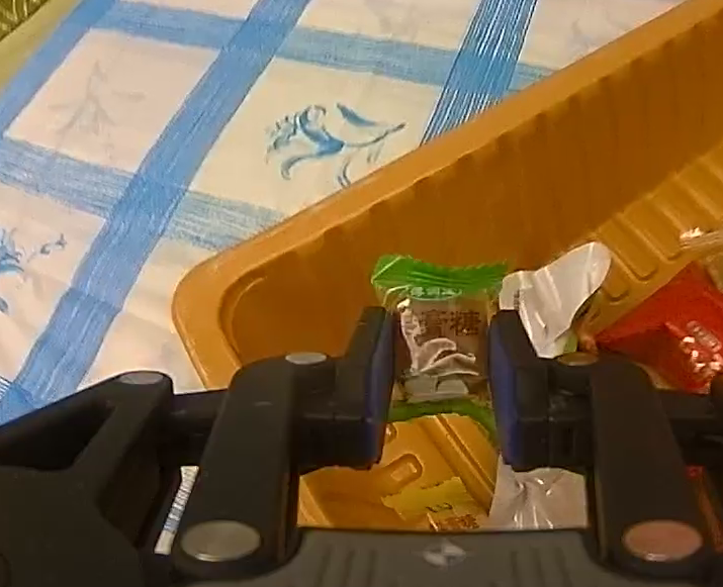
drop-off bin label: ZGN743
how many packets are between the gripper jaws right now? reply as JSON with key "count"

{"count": 1}

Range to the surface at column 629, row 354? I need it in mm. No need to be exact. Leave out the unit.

243

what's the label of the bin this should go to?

ZGN743

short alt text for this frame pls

Black gripper holding a small wrapped candy

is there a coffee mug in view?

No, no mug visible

